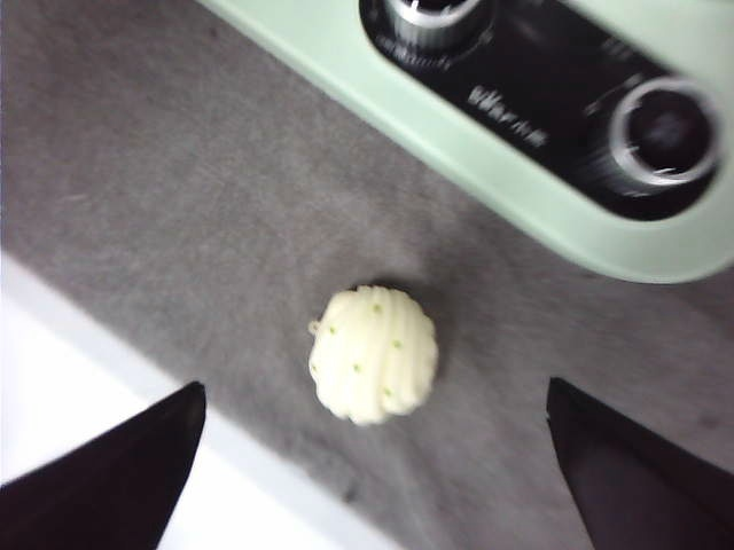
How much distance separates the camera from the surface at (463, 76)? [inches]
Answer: 6.9 inches
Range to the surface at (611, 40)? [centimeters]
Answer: 17.2 centimeters
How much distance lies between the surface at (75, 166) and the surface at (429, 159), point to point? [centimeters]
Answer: 17.3 centimeters
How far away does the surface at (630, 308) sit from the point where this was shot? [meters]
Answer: 0.226 meters
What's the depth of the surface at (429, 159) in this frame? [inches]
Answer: 7.4 inches
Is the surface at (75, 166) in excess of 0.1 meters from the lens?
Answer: yes
